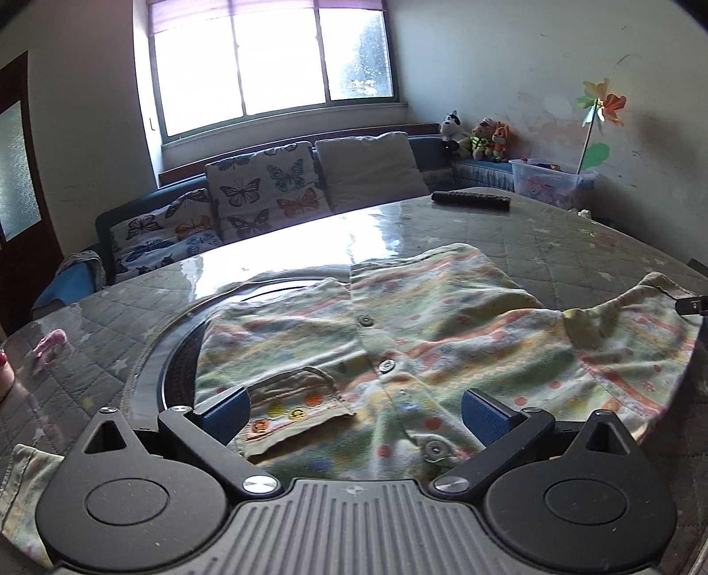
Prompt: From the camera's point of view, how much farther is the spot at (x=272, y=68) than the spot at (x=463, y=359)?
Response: About 1.9 meters.

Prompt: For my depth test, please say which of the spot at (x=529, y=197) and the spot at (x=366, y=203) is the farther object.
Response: The spot at (x=366, y=203).

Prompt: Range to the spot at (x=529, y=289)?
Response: About 0.3 meters.

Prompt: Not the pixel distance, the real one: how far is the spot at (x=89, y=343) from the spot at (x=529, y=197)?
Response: About 1.8 meters.

